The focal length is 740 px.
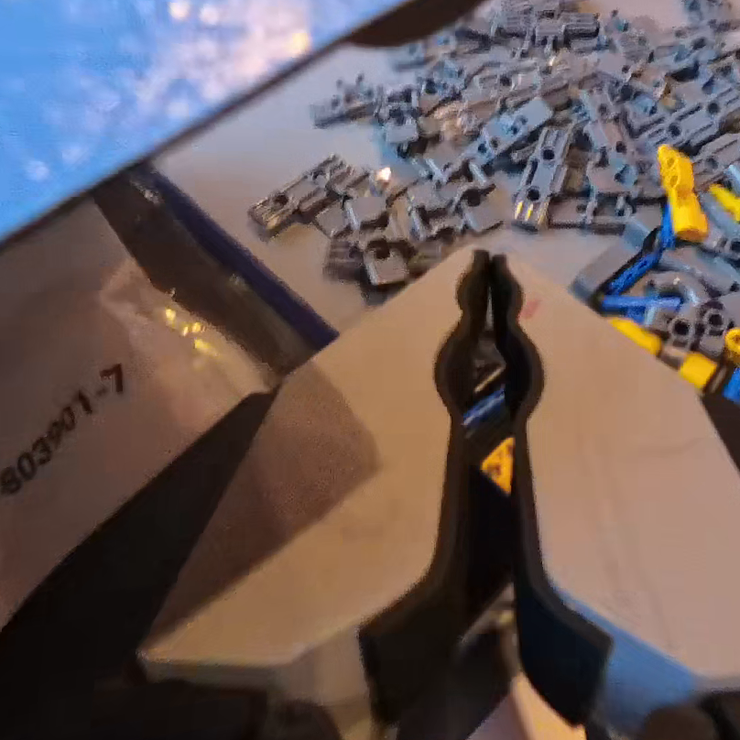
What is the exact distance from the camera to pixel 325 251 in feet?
0.822

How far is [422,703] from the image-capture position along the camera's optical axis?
0.598 ft

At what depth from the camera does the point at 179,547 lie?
0.265 feet

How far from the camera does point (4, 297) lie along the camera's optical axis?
0.491ft

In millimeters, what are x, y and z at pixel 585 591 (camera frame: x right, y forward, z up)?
(21, 70, -21)

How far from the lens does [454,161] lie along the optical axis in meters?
0.253

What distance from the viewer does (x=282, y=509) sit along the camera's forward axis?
83 millimetres

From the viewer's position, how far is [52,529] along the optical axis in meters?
0.131

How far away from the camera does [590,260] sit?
0.773 ft

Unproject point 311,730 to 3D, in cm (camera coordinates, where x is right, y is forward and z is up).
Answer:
(-0.4, 6.3, -2.9)

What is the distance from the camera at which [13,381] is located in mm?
143
